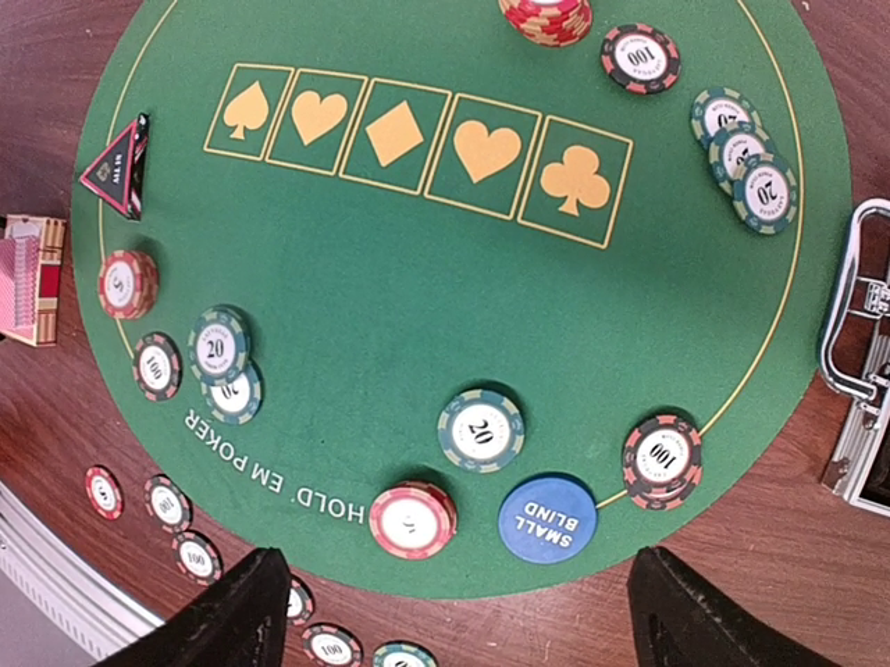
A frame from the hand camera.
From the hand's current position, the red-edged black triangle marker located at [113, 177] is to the left.
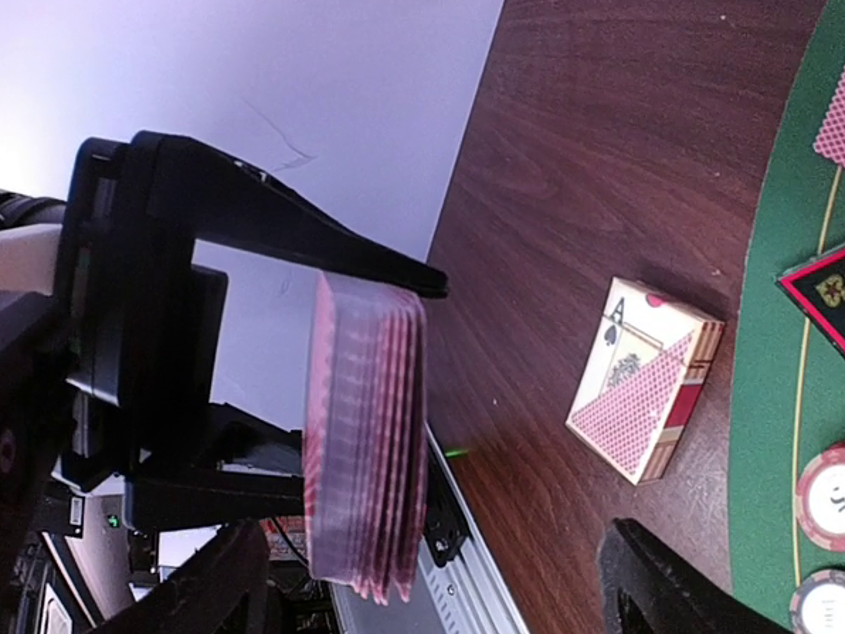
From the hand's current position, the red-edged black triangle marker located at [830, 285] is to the right.
